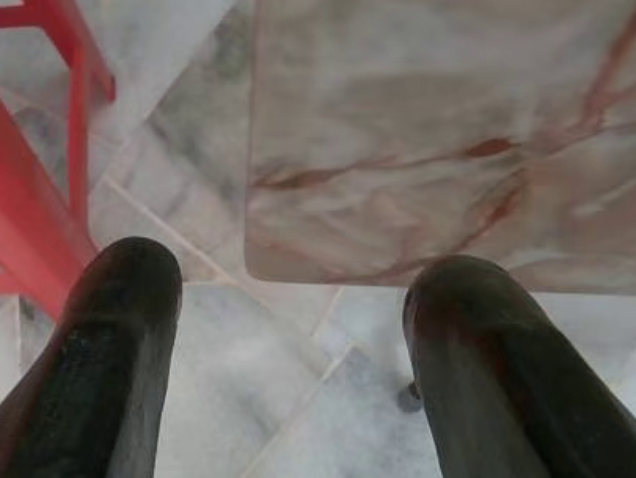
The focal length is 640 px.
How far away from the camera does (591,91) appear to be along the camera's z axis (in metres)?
0.279

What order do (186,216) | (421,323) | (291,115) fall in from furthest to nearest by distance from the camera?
(186,216) → (291,115) → (421,323)

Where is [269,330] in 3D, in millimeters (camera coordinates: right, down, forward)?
(-56, 104, 711)

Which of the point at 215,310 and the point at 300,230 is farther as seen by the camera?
the point at 215,310

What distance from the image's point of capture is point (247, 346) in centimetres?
70.1

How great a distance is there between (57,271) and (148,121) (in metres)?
0.300

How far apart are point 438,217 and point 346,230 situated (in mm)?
56

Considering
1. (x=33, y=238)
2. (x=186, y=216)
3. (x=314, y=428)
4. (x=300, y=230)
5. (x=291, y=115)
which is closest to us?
(x=291, y=115)

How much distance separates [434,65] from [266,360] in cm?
49.2

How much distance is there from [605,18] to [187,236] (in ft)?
1.874

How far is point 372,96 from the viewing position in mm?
279

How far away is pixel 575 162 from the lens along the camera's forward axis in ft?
1.086

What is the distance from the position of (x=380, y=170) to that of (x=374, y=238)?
3.25 inches

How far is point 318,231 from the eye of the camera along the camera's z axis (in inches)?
15.83

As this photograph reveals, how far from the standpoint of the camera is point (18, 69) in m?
0.799

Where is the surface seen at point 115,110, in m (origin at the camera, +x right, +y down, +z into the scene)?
(-0.261, -0.164, 0.802)

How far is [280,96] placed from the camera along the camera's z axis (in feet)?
0.908

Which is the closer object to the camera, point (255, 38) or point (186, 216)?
point (255, 38)

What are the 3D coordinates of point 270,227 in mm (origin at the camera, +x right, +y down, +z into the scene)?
(-30, -7, 395)

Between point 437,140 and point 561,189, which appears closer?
point 437,140

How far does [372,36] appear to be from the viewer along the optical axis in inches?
9.68

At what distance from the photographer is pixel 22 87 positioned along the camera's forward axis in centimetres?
79.2

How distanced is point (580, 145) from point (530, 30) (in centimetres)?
9.1
